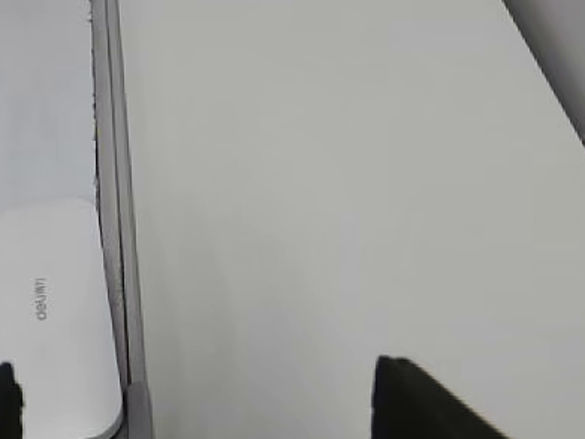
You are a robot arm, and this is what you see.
[request] Which way must you shift to be aligned with the eraser at pixel (50, 327): left or right? Tell me briefly.
[reply] Going by the photo, left.
[request] How far must the end effector move forward until its tips are level with the eraser at pixel (50, 327) in inches? Tell me briefly.
[reply] Still 7.9 inches.
